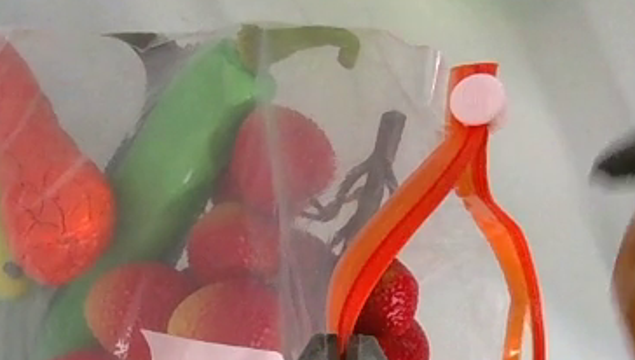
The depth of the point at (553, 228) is 50.7 centimeters.
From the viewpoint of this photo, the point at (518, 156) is 50.8 centimeters away.
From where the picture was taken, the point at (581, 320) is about 50.1 centimeters away.
